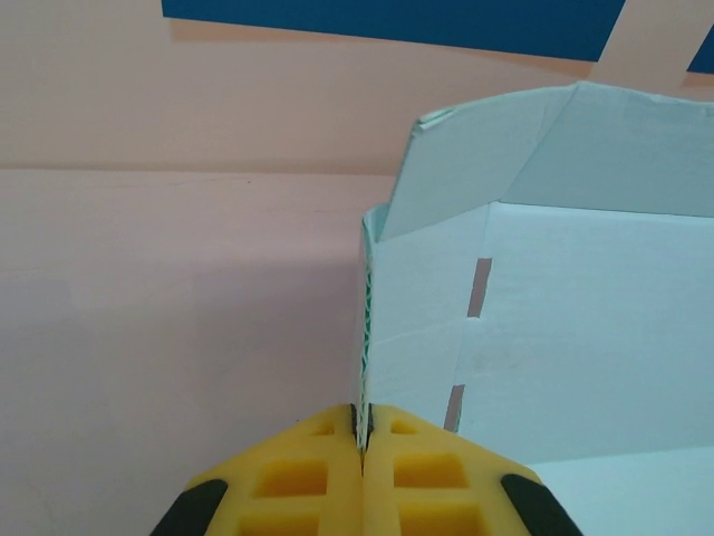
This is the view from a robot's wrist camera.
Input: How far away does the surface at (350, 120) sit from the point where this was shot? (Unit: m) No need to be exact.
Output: 0.42 m
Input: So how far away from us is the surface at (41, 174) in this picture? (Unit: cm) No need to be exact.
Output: 37 cm
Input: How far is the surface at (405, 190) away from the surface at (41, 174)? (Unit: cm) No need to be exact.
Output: 39 cm
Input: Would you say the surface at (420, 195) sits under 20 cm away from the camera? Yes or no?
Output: Yes
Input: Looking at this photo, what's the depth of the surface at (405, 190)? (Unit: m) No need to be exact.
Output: 0.10 m
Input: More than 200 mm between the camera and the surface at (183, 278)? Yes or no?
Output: Yes
